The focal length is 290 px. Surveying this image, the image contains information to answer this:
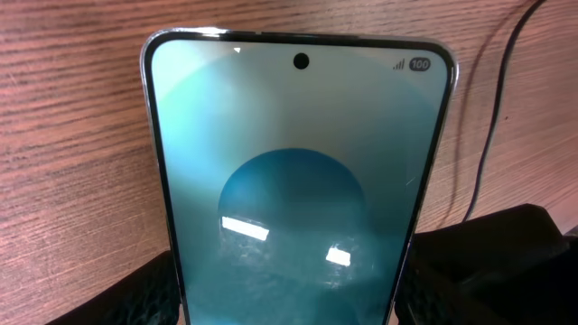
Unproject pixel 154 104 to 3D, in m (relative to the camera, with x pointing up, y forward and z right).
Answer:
(0.014, 0.068, -0.032)

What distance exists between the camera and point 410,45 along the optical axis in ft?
0.206

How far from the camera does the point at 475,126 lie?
21.7 cm

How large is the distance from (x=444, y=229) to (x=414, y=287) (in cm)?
5.4

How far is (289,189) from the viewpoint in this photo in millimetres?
77

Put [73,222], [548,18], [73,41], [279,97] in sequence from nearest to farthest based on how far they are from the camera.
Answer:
[279,97] → [73,41] → [73,222] → [548,18]

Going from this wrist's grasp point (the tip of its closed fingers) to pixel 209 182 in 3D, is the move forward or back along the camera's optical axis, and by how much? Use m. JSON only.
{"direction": "back", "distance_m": 0.019}

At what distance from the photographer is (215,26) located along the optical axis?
0.105 metres

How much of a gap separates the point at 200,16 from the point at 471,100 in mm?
184

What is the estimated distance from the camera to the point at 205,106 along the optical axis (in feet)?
0.224

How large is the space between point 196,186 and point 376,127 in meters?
0.048

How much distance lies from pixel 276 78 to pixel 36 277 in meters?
0.131

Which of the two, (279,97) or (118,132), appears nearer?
(279,97)

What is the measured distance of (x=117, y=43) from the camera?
9.4 cm

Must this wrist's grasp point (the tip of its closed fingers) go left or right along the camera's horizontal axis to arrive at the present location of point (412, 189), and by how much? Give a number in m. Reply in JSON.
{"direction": "right", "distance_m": 0.033}

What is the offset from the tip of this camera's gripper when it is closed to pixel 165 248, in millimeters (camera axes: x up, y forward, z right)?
(-7, 45, -59)

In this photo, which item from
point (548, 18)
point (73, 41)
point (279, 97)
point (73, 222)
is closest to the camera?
point (279, 97)

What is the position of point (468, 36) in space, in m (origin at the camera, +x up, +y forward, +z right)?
(0.073, 0.167, 0.103)

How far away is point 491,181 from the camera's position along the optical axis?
0.277 m

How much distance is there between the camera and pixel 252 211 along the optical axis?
3.14 inches

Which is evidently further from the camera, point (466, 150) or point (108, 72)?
point (466, 150)

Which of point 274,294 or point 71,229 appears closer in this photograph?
point 274,294

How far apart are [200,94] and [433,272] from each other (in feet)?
0.244

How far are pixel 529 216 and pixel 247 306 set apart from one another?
118mm

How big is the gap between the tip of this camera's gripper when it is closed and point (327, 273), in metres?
0.014

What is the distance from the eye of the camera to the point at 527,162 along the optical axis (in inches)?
11.68

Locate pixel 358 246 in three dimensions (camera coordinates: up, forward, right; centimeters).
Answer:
(-2.4, 8.4, 2.0)
